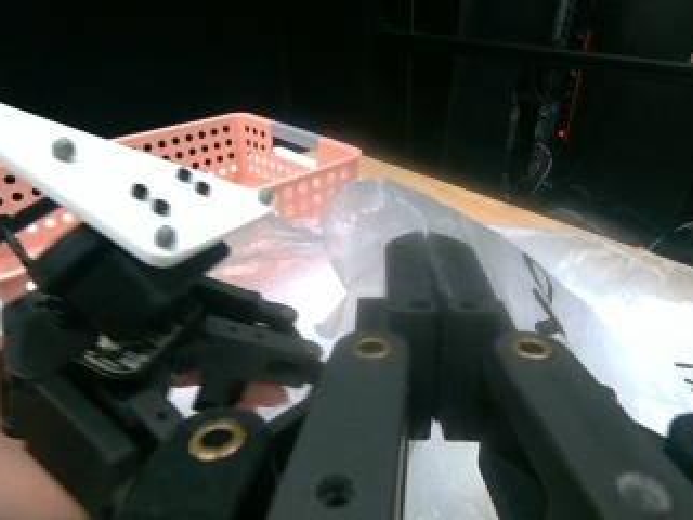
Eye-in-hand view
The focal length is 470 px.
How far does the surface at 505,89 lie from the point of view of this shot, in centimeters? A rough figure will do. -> 163 cm.
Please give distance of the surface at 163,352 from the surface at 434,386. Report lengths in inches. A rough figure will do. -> 4 in.
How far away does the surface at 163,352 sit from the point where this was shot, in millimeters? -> 165 mm.
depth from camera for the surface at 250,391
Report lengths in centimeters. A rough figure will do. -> 21 cm.
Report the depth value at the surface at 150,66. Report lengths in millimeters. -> 1138 mm.
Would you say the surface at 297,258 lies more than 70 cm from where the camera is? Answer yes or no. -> No.
